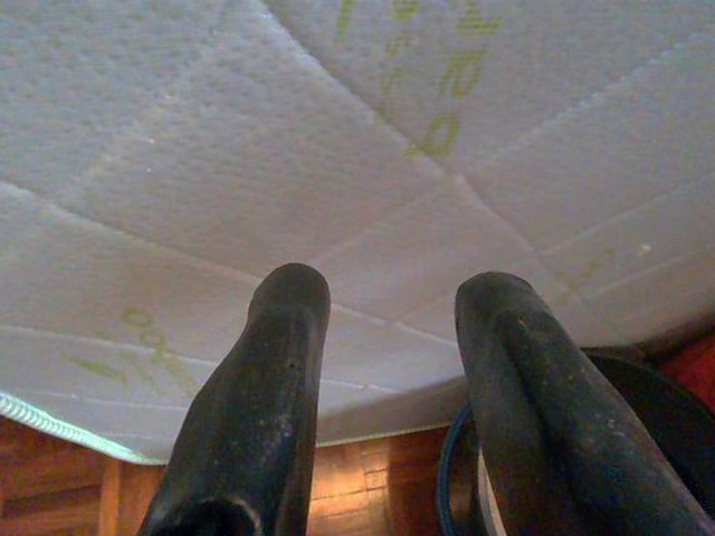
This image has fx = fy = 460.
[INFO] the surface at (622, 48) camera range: 14.2 cm
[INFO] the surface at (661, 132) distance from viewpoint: 18.1 cm
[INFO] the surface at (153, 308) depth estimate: 23.3 cm
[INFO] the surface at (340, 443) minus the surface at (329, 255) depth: 45.0 cm
